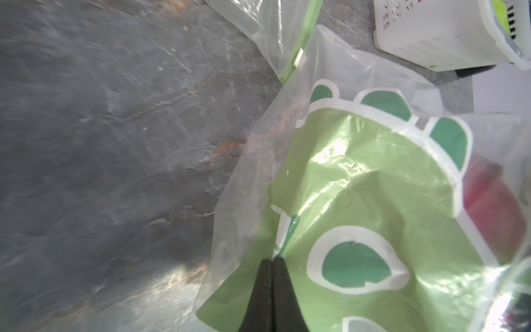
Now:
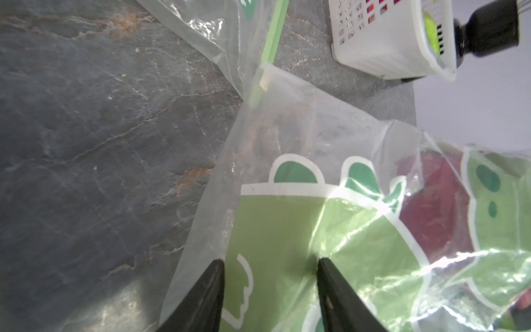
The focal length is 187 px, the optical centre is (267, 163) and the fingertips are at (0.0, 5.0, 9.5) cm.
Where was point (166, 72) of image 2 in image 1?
[209, 50]
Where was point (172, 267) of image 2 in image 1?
[204, 229]
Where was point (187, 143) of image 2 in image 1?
[223, 116]
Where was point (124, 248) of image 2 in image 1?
[162, 203]
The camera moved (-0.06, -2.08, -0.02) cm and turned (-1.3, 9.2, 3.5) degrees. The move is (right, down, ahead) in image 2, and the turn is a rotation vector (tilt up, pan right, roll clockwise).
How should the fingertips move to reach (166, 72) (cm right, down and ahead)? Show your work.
In image 1: (209, 50)
Lens distortion: small
With the camera's turn undone = (209, 50) rotated by (1.3, -9.2, -3.5) degrees = (165, 41)
Shift in y = 41 − 72 = -31 px
Pixels from centre = 41 − 163 = -122 px
Depth = (focal length × move down − pixels from centre × move ahead) ÷ shift = (187 × (-2.08) − (-122) × (-0.02)) ÷ (-31) = (-388.96 − 2.44) ÷ (-31) = -391.4 ÷ (-31) = 12.6 cm
Right of the camera ≈ -6.8 cm
Down from the camera ≈ -5.7 cm
Offset = (right, down, depth) − fingertips = (-6.8, -5.7, 12.6) − (0.0, 5.0, 9.5) = (-6.8, -10.7, 3.1) cm
Is that point where the fingertips would close? no
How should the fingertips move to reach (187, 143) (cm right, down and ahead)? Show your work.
In image 1: (223, 116)
Lens distortion: small
With the camera's turn undone = (223, 116) rotated by (1.3, -9.2, -3.5) degrees = (186, 113)
Shift in y = 113 − 143 = -30 px
Pixels from centre = 113 − 163 = -50 px
Depth = (focal length × move down − pixels from centre × move ahead) ÷ shift = (187 × (-2.08) − (-50) × (-0.02)) ÷ (-30) = (-388.96 − 1) ÷ (-30) = -389.96 ÷ (-30) = 13.0 cm
Right of the camera = (x − centre x) × depth ÷ focal length = (187 − 267) × 13.0 ÷ 187 = -5.6 cm
Down from the camera = (y − centre y) × depth ÷ focal length = (143 − 163) × 13.0 ÷ 187 = -1.4 cm
Offset = (right, down, depth) − fingertips = (-5.6, -1.4, 13.0) − (0.0, 5.0, 9.5) = (-5.6, -6.4, 3.5) cm
Is that point where the fingertips would close? no
